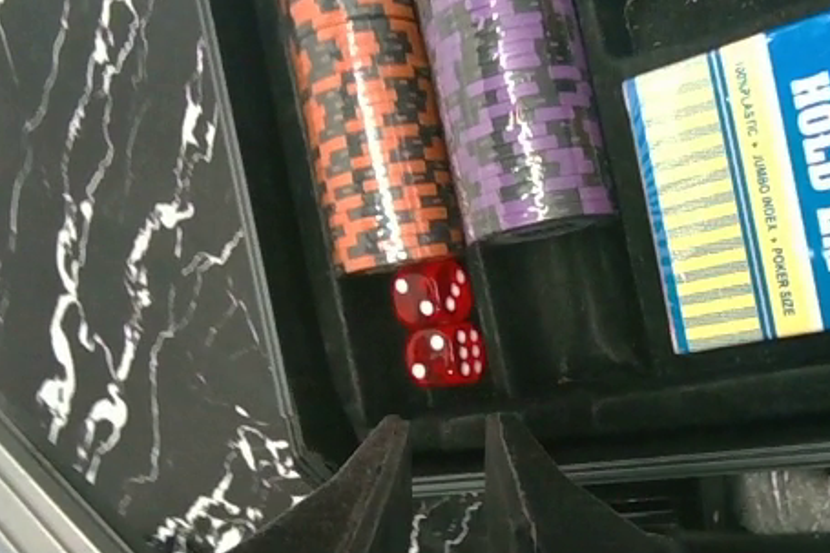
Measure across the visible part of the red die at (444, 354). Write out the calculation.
Physical span ≈ 1.7 cm
Edges: (441, 327), (449, 386)
Span in the image = √((449 - 441)² + (386 - 327)²) = 60 px
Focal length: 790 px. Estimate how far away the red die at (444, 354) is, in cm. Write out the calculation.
Distance = focal length · physical span / span in the image = 790 · 1.7 / 60 = 22.4 cm
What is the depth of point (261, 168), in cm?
23.3
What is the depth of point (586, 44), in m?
0.197
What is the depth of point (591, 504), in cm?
9.6
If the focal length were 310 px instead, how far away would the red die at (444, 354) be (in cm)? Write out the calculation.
Distance = focal length · physical span / span in the image = 310 · 1.7 / 60 = 8.8 cm
